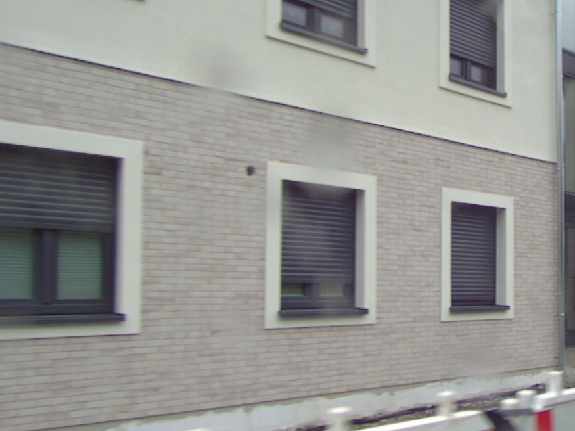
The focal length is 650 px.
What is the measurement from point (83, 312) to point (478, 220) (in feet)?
16.9

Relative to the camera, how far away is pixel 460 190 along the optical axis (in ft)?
27.0

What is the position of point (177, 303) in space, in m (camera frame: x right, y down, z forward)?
(-0.98, 0.79, 6.18)

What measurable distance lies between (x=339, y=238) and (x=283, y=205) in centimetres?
94

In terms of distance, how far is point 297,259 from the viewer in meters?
7.11

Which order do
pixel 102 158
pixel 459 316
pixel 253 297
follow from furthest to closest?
pixel 459 316 > pixel 253 297 > pixel 102 158

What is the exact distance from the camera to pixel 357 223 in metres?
7.51

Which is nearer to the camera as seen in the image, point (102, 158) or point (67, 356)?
point (67, 356)

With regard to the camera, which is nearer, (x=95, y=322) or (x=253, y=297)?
(x=95, y=322)

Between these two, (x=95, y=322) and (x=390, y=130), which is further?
(x=390, y=130)

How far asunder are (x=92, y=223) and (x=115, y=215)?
0.66ft

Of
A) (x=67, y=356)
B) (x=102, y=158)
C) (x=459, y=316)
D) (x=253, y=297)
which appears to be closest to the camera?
(x=67, y=356)

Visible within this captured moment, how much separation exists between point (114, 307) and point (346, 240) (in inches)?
104

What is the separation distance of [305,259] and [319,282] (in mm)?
312

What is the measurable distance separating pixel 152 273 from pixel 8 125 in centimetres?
158

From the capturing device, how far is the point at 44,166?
5.88m

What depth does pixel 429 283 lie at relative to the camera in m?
7.85

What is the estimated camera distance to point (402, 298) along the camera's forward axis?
761cm

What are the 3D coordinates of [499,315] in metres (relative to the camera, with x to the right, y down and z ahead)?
(2.89, 1.29, 8.49)

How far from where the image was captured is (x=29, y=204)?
5760mm

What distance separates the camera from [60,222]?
5.87 metres

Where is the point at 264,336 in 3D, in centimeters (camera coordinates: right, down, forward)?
(-21, 117, 660)

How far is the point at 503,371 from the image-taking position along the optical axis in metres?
8.45
